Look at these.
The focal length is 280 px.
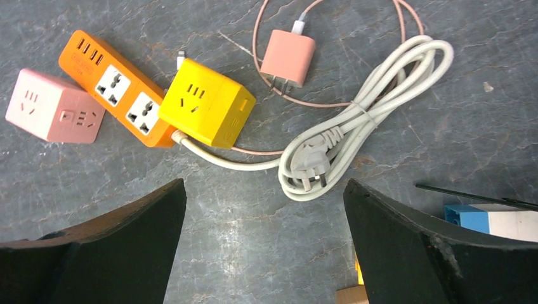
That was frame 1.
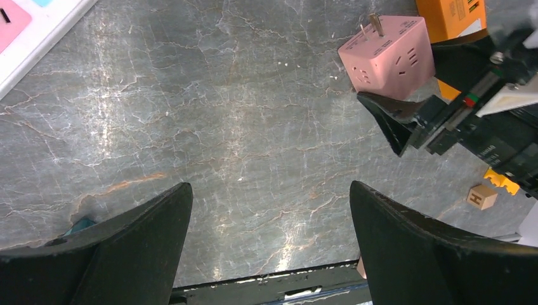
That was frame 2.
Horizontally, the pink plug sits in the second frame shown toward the right.
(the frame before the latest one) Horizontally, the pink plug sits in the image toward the left.
